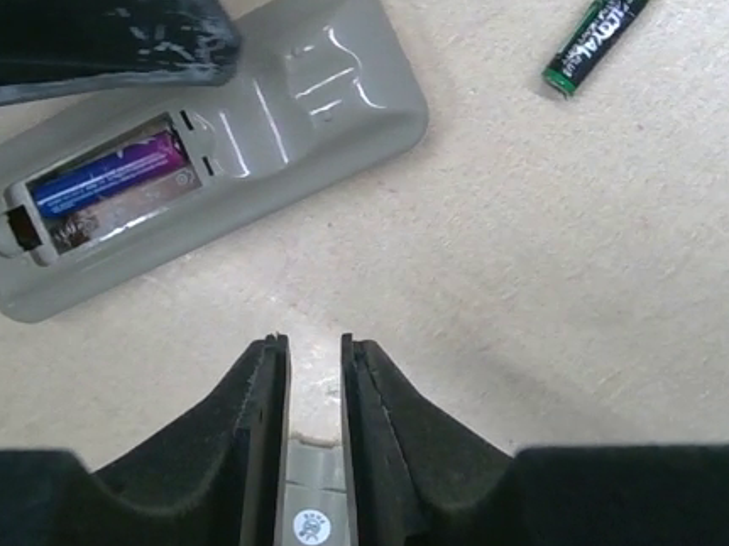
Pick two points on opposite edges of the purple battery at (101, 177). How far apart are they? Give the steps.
Real size ≈ 4.3 cm
Edge pixels: (34, 204), (179, 147)
Size in the image = sqrt((179 - 34)^2 + (204 - 147)^2) = 156 px
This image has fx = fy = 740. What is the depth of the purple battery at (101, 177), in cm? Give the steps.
Distance from the camera = focal length * real size / size in the image = 740 * 4.3 / 156 = 20.4 cm
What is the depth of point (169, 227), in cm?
19.4
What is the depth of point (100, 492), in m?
0.03
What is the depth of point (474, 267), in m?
0.20
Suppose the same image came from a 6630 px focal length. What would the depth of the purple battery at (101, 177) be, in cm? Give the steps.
Distance from the camera = focal length * real size / size in the image = 6630 * 4.3 / 156 = 182.8 cm
